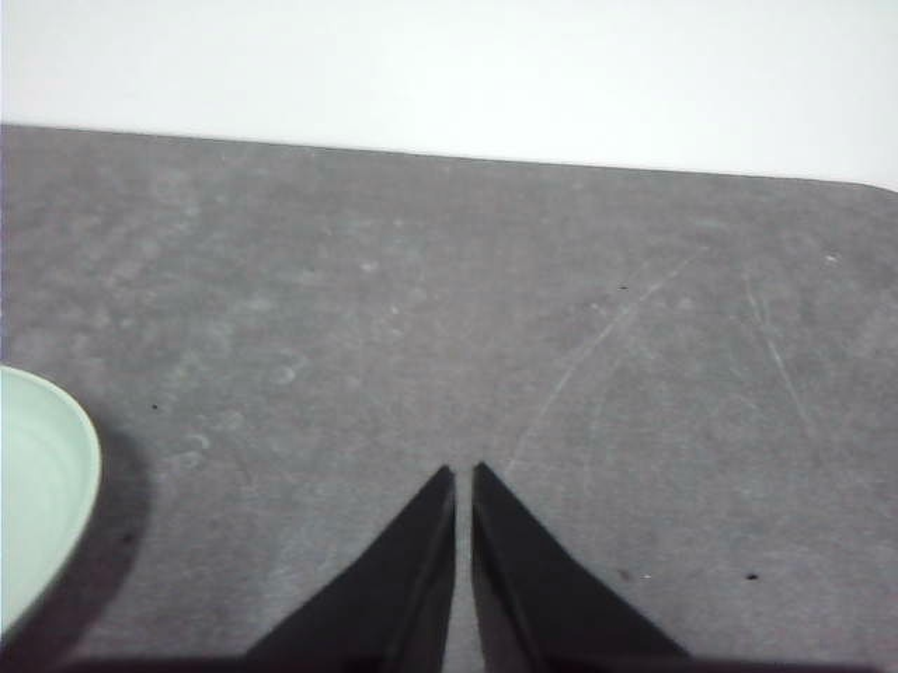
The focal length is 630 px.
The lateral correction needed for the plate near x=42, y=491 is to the left.
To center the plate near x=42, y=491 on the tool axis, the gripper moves 176 millimetres left and 85 millimetres down.
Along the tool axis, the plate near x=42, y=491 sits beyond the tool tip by 120 millimetres.
